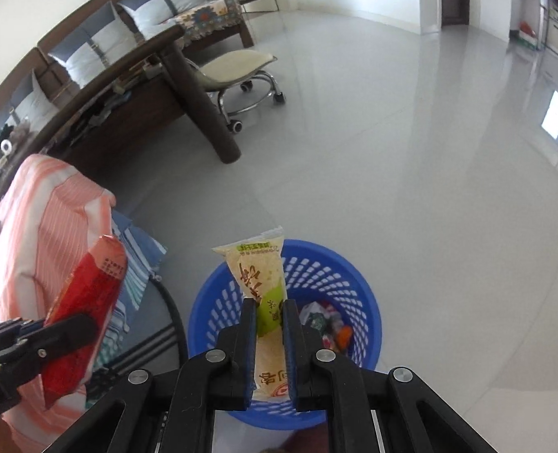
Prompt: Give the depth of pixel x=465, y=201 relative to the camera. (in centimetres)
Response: 57.6 centimetres

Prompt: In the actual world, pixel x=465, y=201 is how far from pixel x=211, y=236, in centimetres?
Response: 73.9 centimetres

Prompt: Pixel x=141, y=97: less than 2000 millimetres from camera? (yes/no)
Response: yes

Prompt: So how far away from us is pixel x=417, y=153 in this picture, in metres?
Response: 0.688 metres

